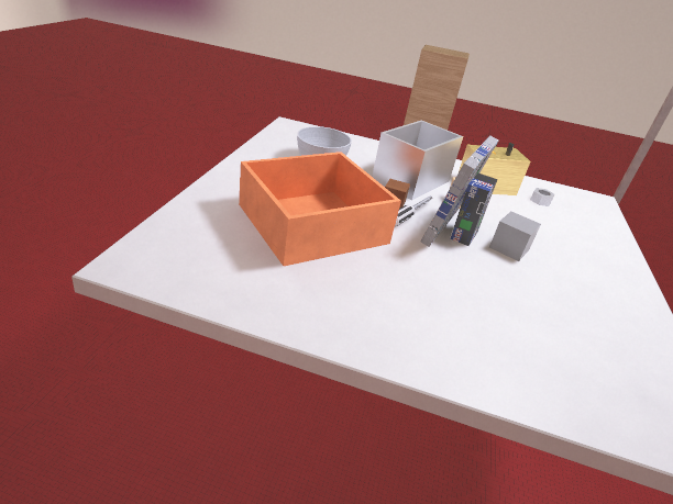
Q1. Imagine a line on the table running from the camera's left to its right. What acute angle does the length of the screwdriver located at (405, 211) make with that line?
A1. approx. 51 degrees

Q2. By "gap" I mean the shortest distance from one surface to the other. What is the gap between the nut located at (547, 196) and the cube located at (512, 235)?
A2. approx. 0.190 m

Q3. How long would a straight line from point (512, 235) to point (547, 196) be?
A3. approx. 0.255 m

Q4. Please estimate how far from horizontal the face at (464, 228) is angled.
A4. approx. 90 degrees

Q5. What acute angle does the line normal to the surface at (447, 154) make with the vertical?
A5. approx. 90 degrees

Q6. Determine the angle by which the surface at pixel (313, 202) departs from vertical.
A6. approx. 90 degrees

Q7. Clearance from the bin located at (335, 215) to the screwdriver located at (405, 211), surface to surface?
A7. approx. 0.030 m

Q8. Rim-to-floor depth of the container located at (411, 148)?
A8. approx. 0.096 m

